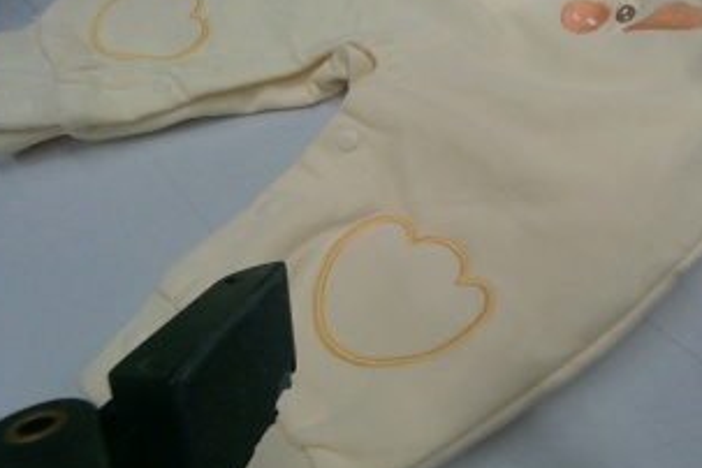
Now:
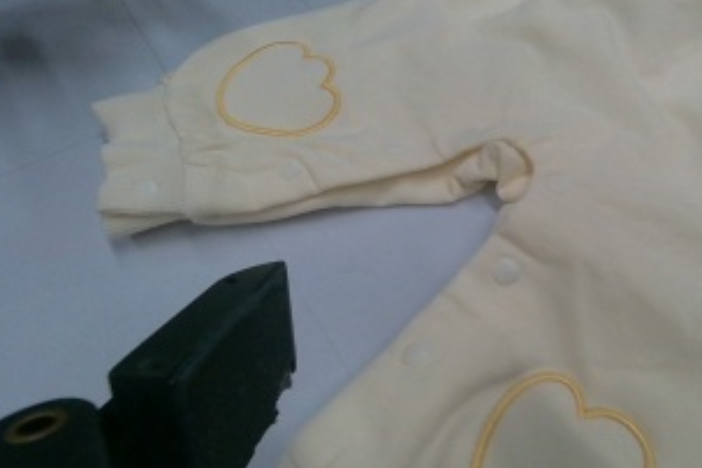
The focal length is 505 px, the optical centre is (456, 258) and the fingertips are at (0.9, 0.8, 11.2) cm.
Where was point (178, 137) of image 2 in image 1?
[51, 62]
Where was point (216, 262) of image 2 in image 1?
[100, 172]
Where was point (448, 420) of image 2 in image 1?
[296, 251]
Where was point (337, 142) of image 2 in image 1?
[205, 59]
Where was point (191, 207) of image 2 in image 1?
[66, 118]
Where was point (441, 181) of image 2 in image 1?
[302, 87]
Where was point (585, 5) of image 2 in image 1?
out of view
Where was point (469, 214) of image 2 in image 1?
[326, 111]
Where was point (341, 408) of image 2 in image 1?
[201, 252]
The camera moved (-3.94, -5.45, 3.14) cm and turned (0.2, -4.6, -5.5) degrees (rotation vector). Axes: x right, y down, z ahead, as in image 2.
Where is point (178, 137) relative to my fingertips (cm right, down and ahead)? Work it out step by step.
Match in image 1: (51, 62)
Lens distortion: small
Without the rotation = (51, 62) rotated by (-0.2, 4.6, 5.5) degrees = (133, 41)
Shift in y = 41 − 137 = -96 px
Pixels from centre = 41 − 258 = -217 px
Depth = (focal length × move down − pixels from centre × move ahead) ÷ shift = (505 × (-5.45) − (-217) × 3.14) ÷ (-96) = (-2752.25 − (-681.38)) ÷ (-96) = -2070.87 ÷ (-96) = 21.6 cm
Right of the camera = (x − centre x) × depth ÷ focal length = (178 − 456) × 21.6 ÷ 505 = -11.9 cm
Down from the camera = (y − centre y) × depth ÷ focal length = (137 − 258) × 21.6 ÷ 505 = -5.2 cm
Offset = (right, down, depth) − fingertips = (-11.9, -5.2, 21.6) − (0.9, 0.8, 11.2) = (-12.8, -6.0, 10.4) cm
Is that point where the fingertips would close? no
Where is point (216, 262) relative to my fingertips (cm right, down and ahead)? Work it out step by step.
Match in image 1: (100, 172)
Lens distortion: small
Without the rotation = (100, 172) rotated by (-0.2, 4.6, 5.5) degrees = (167, 148)
Shift in y = 148 − 262 = -114 px
Pixels from centre = 148 − 258 = -110 px
Depth = (focal length × move down − pixels from centre × move ahead) ÷ shift = (505 × (-5.45) − (-110) × 3.14) ÷ (-114) = (-2752.25 − (-345.4)) ÷ (-114) = -2406.85 ÷ (-114) = 21.1 cm
Right of the camera = (x − centre x) × depth ÷ focal length = (216 − 456) × 21.1 ÷ 505 = -10.0 cm
Down from the camera = (y − centre y) × depth ÷ focal length = (262 − 258) × 21.1 ÷ 505 = 0.2 cm
Offset = (right, down, depth) − fingertips = (-10.0, 0.2, 21.1) − (0.9, 0.8, 11.2) = (-10.9, -0.6, 9.9) cm
Is that point where the fingertips would close? no
